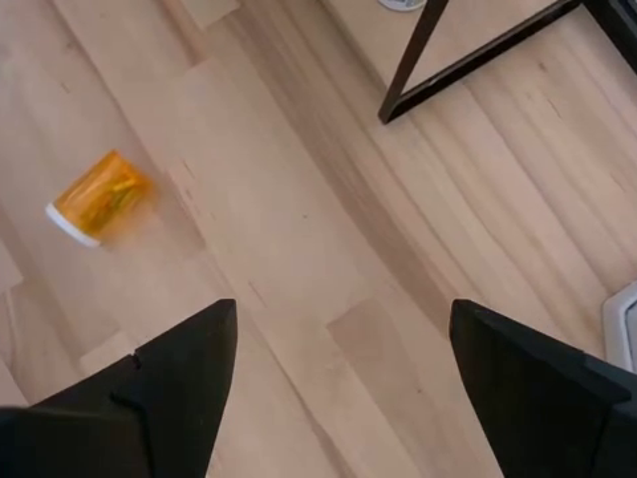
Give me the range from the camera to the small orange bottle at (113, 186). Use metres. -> 0.326
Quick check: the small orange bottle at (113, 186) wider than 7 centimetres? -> No
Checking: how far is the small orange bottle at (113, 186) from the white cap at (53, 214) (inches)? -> 1.8
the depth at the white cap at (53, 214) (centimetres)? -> 30.9
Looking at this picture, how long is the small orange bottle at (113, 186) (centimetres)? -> 6.8
